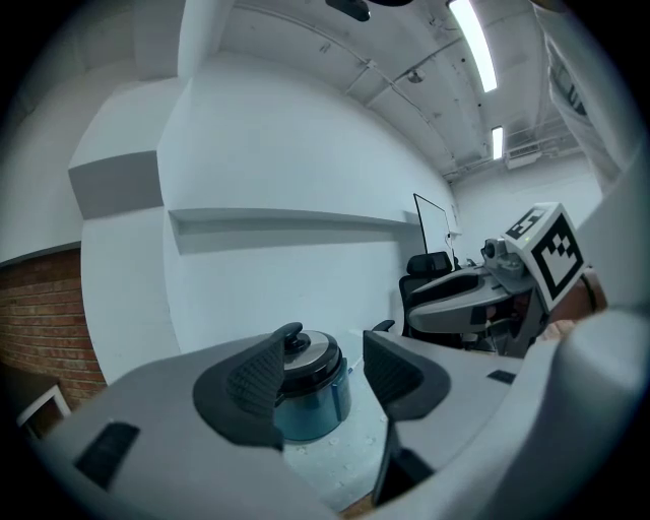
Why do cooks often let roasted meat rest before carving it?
Resting helps the meat hold on to its juices when it is cut.
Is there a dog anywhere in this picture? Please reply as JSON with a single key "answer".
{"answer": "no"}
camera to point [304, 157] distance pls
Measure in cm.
About 78.0 cm
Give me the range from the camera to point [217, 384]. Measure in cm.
About 3.9 cm
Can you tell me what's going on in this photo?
A fisheye view from a gripper shows its two dark-tipped jaws in front of a pot-like appliance with a dark lid, in a white-walled room with a patch of brick, an office chair and another device with a patterned marker.
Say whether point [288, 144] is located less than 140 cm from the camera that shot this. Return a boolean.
True
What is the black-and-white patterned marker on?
a white cube-like block
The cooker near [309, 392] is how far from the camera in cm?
About 25.0 cm
